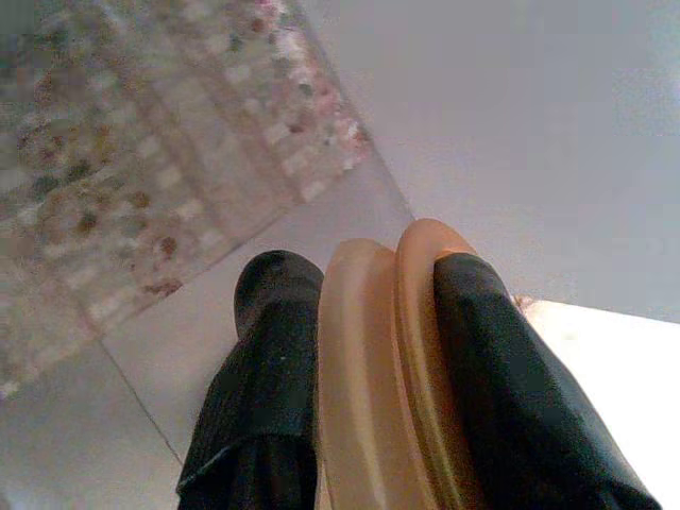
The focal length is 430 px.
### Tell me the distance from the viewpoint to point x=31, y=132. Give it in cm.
61cm

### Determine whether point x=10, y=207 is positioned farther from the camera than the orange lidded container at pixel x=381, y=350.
yes

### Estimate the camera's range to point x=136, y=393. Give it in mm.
658mm

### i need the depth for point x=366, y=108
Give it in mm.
641mm

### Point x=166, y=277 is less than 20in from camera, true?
no

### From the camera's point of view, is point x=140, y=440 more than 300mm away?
yes

